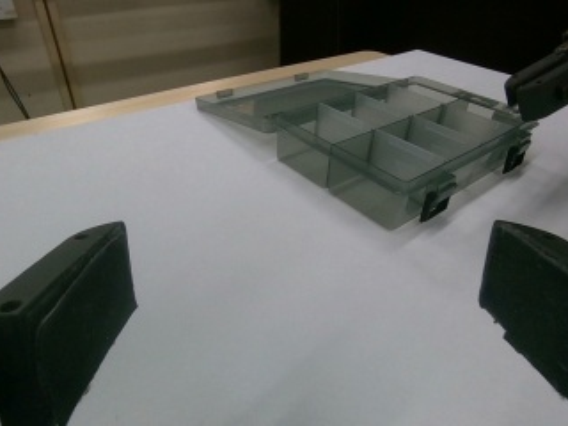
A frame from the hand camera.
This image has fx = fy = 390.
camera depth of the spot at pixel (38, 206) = 26.7 cm
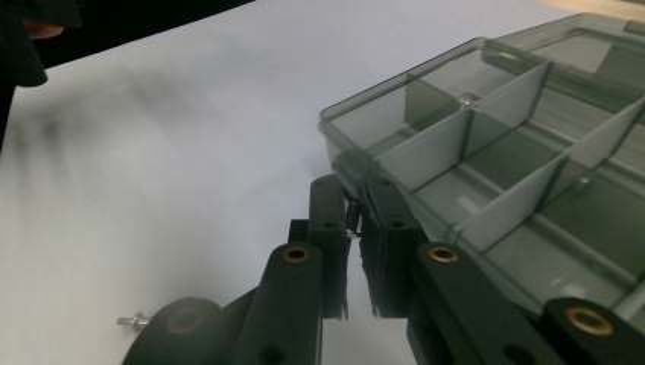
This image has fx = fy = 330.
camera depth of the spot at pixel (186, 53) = 36.9 cm
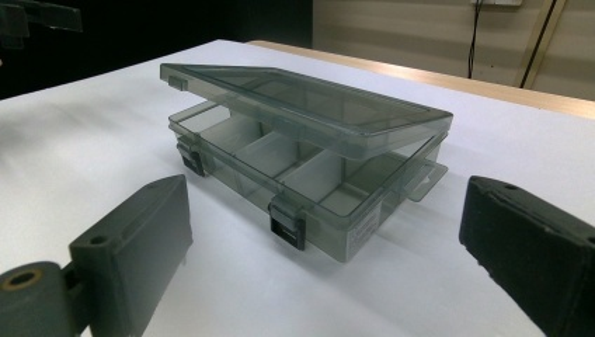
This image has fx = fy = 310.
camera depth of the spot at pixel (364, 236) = 18.7 cm
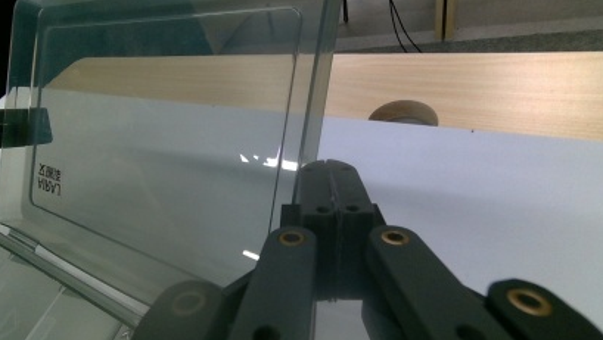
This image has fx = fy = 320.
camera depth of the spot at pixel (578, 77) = 21.4 cm
